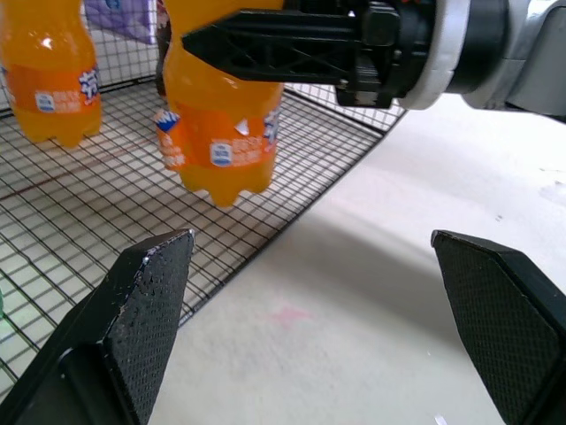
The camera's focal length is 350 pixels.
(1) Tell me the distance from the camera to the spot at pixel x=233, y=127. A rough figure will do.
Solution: 0.20 metres
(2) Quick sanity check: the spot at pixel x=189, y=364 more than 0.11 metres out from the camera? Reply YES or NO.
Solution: YES
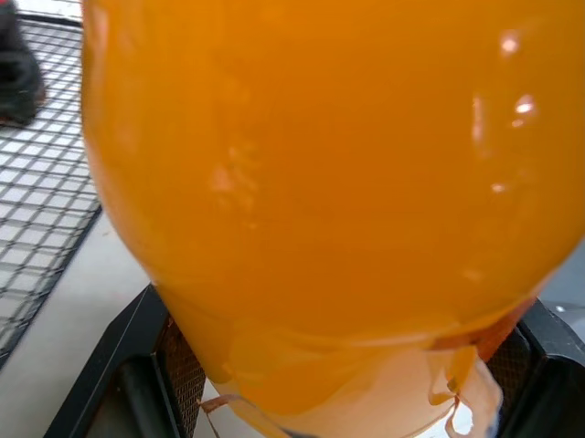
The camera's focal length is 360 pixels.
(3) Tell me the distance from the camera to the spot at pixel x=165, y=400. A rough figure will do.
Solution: 0.06 metres
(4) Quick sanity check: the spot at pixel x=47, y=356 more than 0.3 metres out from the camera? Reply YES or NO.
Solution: NO
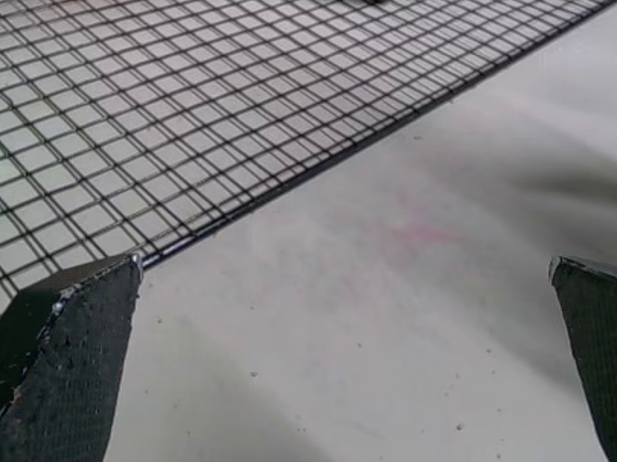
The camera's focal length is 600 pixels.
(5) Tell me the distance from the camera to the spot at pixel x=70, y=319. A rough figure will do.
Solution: 0.07 metres
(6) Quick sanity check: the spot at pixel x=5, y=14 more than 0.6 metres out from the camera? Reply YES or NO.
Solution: NO
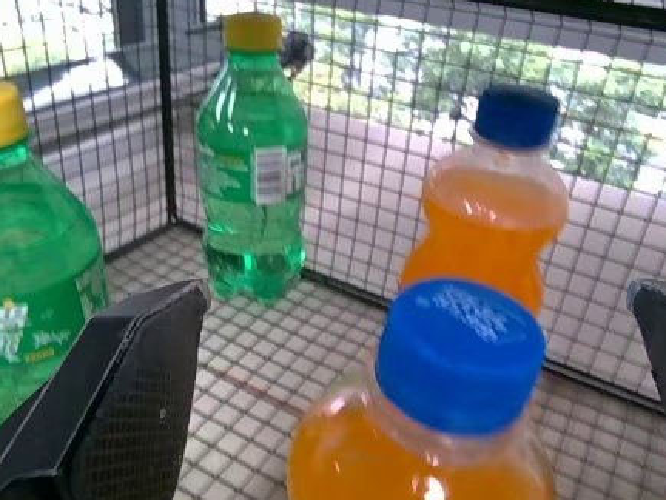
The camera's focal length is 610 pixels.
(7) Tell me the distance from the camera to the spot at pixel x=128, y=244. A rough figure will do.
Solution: 0.43 metres
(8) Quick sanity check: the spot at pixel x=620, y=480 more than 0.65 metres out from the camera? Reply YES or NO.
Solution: NO
